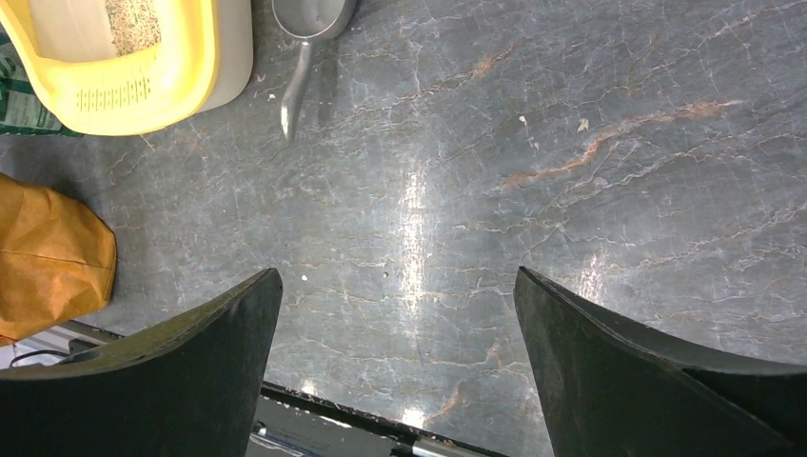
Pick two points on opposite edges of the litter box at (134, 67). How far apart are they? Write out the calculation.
Real span ≈ 24.9 cm
Endpoints: (25, 67), (251, 67)
Span in the image = 251 - 25 = 226 px
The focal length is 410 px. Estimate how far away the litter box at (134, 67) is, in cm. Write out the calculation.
Depth = focal length × real span / span in the image = 410 × 24.9 / 226 = 45.2 cm
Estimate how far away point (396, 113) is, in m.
0.39
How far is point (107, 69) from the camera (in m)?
0.42
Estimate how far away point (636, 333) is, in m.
0.09
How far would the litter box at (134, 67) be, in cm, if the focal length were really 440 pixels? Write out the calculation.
Depth = focal length × real span / span in the image = 440 × 24.9 / 226 = 48.5 cm
